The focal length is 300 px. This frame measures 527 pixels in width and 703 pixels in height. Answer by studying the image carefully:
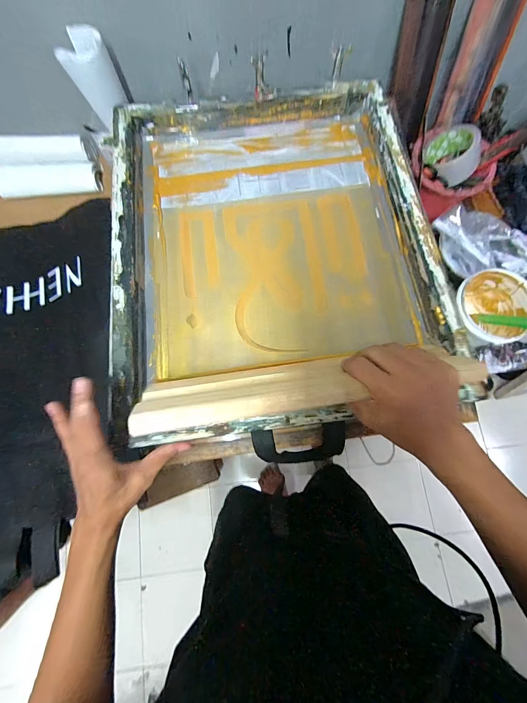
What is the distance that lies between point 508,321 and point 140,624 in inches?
62.96

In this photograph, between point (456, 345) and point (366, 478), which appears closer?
point (456, 345)

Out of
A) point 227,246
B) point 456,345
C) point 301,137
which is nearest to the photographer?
point 456,345

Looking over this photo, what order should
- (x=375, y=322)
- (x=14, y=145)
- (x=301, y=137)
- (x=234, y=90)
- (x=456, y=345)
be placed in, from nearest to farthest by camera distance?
(x=456, y=345)
(x=375, y=322)
(x=301, y=137)
(x=234, y=90)
(x=14, y=145)

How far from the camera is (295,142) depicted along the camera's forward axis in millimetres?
535

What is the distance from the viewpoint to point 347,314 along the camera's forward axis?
0.437m

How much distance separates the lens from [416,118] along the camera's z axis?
24.00 inches

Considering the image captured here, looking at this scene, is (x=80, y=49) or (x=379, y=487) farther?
(x=379, y=487)

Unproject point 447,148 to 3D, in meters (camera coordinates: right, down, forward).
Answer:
(0.369, -0.406, 0.606)

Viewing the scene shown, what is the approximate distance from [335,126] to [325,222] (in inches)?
8.23

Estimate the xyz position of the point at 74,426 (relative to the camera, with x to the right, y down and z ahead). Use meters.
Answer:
(-0.194, 0.077, 0.309)

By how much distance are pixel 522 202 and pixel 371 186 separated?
36.6cm

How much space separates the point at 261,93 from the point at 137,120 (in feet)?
0.706

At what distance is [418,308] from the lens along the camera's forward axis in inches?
17.10

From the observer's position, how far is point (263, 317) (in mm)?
442

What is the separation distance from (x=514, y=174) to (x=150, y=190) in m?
0.716

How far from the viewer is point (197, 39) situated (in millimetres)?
542

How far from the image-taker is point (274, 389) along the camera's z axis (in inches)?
11.68

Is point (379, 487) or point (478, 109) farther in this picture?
point (379, 487)

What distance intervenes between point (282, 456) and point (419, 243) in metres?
0.364

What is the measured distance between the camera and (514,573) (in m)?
0.275

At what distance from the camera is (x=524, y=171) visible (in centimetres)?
60.6

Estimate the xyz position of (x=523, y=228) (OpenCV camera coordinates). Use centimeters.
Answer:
(53.4, -25.2, 61.9)
